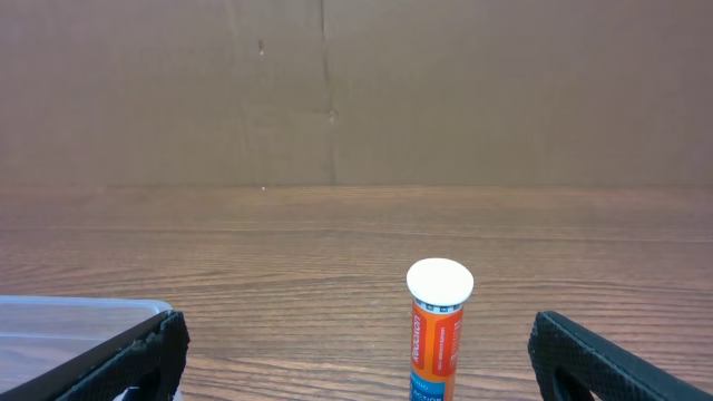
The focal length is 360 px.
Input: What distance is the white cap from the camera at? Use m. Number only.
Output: 0.195
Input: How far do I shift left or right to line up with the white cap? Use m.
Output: 0.046 right
